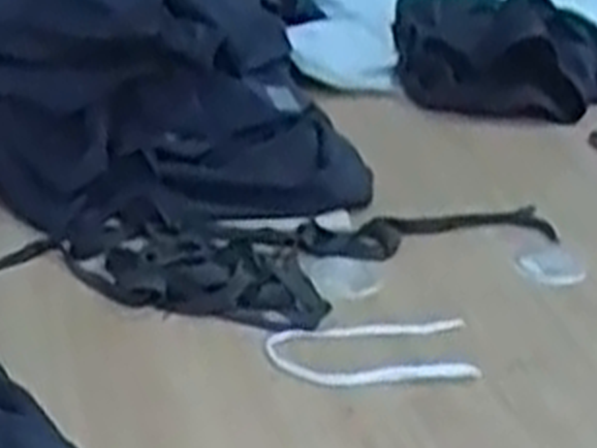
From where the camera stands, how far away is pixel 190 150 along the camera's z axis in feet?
3.92

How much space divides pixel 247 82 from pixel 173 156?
0.13 m

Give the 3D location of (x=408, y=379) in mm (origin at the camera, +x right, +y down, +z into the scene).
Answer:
(83, 117, 1019)

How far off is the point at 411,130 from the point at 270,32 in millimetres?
188

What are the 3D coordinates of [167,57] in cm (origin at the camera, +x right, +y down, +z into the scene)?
(-11.9, -15.2, 122.1)

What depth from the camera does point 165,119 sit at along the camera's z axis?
120.9 centimetres

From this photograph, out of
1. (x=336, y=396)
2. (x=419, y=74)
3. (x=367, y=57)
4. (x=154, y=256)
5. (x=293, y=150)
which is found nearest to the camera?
(x=336, y=396)

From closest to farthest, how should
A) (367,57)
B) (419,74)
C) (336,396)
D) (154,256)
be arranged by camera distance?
(336,396)
(154,256)
(419,74)
(367,57)

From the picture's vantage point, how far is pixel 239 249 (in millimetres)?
1120

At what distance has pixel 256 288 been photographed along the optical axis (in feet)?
3.53

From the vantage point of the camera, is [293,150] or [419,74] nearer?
[293,150]

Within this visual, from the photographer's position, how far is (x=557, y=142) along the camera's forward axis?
4.671ft

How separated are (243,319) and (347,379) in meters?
0.10

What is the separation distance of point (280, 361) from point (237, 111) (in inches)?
11.92

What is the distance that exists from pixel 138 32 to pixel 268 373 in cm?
38.2

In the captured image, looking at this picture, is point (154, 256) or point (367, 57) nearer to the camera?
point (154, 256)

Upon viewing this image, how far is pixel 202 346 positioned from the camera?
102.4 centimetres

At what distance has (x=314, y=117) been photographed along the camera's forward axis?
1.27 metres

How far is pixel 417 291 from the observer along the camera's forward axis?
1.13m

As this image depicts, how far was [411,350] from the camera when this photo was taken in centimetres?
104.3

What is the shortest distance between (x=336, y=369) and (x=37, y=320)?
0.23 m

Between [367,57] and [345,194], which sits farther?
[367,57]

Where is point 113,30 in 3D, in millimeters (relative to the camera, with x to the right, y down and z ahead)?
(-167, -175, 1210)
